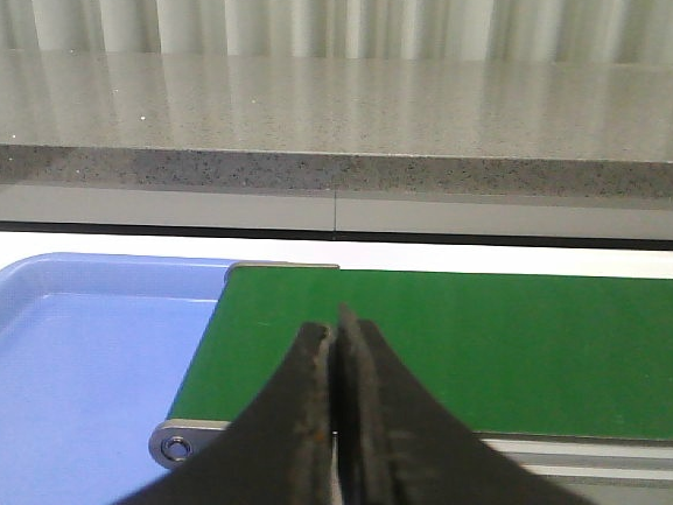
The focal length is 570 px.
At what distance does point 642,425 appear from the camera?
0.897 ft

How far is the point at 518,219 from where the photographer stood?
591mm

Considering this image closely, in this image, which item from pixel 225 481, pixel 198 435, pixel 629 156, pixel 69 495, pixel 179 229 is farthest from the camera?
pixel 179 229

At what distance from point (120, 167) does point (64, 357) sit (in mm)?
225

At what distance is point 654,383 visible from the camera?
30.0 cm

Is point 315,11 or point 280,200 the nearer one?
point 280,200

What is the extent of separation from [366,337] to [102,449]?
29.6 centimetres

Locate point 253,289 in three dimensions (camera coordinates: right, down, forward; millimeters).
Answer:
(-54, 24, 376)

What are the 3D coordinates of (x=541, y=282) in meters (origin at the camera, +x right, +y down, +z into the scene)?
(0.138, 0.020, 0.388)

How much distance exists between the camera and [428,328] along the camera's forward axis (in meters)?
0.342

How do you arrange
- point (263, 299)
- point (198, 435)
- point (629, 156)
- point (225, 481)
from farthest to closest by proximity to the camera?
point (629, 156), point (263, 299), point (198, 435), point (225, 481)

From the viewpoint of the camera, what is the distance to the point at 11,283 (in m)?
0.464

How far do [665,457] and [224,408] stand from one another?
0.205 m

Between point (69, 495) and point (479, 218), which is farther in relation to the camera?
point (479, 218)

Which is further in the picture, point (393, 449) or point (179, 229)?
point (179, 229)

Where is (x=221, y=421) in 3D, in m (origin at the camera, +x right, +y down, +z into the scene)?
(-0.054, 0.079, 0.273)

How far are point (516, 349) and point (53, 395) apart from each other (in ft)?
0.969

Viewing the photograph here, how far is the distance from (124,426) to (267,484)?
0.333 metres

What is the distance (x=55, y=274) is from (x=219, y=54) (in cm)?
68.8

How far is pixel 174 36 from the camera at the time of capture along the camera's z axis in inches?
41.26

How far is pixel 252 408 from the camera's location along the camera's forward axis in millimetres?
81

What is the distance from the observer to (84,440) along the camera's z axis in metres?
0.350

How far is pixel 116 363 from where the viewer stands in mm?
412
